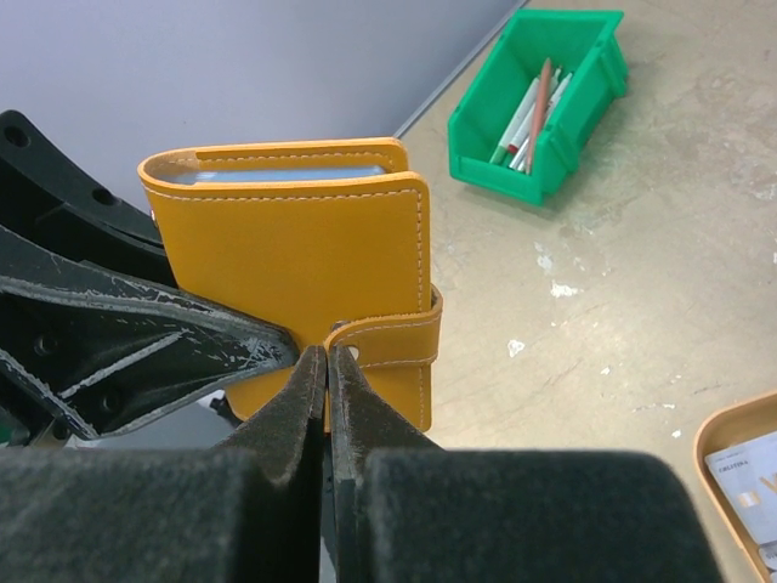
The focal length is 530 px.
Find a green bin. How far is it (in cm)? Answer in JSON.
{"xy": [567, 37], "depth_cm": 52.8}
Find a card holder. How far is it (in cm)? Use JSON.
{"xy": [291, 219], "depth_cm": 13.2}
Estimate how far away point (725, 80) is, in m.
0.475
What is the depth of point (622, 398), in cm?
44.1
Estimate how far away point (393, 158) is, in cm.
13.4
